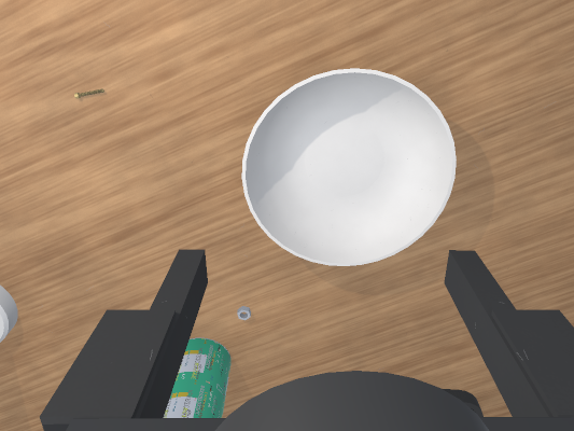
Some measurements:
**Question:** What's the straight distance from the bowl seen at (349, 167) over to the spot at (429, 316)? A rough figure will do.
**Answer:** 204 millimeters

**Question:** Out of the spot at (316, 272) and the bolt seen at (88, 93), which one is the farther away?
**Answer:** The spot at (316, 272)

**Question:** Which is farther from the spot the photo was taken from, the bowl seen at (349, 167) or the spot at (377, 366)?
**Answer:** The spot at (377, 366)

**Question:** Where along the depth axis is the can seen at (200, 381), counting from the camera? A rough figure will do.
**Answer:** 452 millimeters

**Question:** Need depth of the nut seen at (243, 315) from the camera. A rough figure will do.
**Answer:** 489 millimeters

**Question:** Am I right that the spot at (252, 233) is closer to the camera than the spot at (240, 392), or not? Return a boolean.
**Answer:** True

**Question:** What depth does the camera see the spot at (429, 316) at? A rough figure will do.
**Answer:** 490 millimeters

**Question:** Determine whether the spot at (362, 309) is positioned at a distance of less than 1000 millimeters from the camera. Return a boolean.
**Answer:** True

